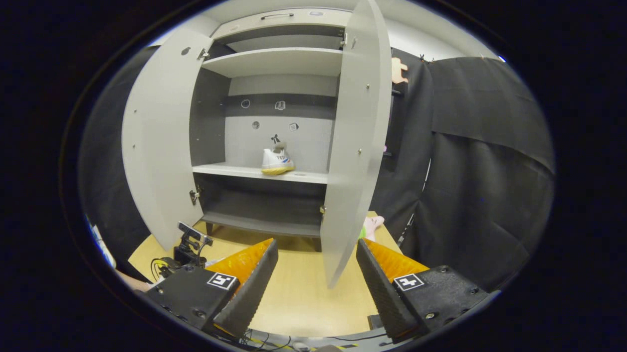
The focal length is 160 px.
In this image, the depth of the spot at pixel (213, 156) is roughly 58.0 cm.
The photo places the spot at pixel (439, 155) at a depth of 79.1 cm.
The segment joining the spot at pixel (292, 278) and the spot at pixel (318, 271) has a length of 9.6 cm.
